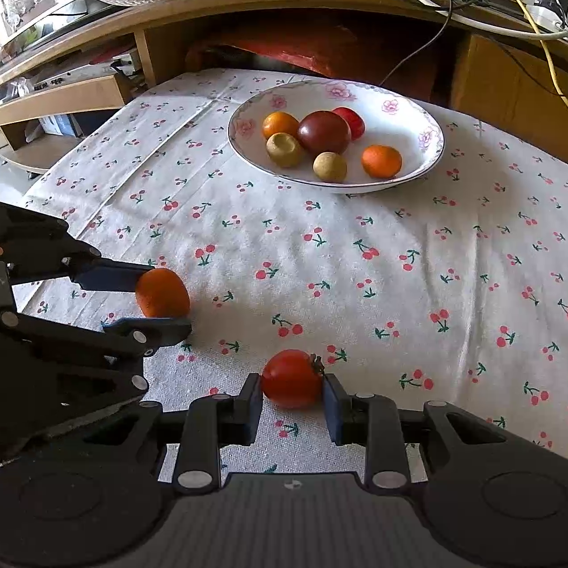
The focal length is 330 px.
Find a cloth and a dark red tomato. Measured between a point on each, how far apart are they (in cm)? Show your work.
Cloth: pixel (465, 286), depth ≈ 19.4 cm
Dark red tomato: pixel (291, 379), depth ≈ 14.1 cm
Gap across the image ≈ 11.9 cm
Depth gap = 19.4 - 14.1 = 5.3 cm
Total distance = sqrt(gap across the image^2 + depth gap^2) = sqrt(11.9^2 + 5.3^2) = 13.0 cm
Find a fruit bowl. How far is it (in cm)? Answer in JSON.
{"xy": [396, 122], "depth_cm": 27.2}
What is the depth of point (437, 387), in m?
0.164
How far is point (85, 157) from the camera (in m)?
0.292
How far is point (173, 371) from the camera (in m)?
0.177
